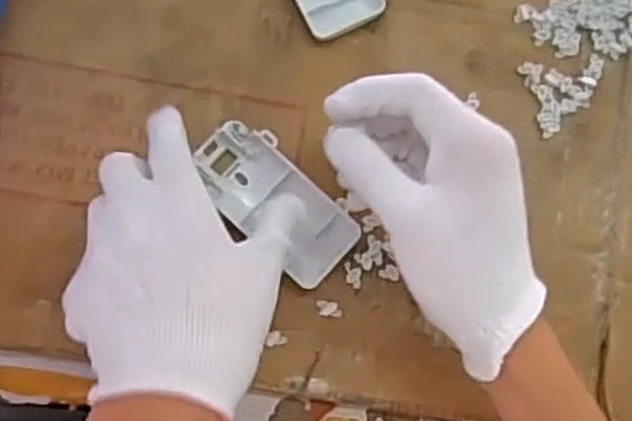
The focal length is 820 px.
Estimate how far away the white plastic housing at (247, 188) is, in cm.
44.1
